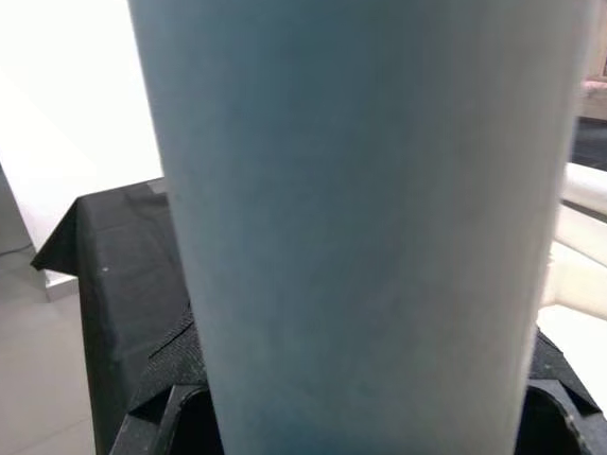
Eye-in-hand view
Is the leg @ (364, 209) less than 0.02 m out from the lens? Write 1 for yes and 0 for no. 0
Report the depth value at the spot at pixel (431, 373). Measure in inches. roughly 2.1 in
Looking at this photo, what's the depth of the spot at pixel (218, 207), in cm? roughly 4.8 cm
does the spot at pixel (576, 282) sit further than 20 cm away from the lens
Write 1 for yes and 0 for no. 1
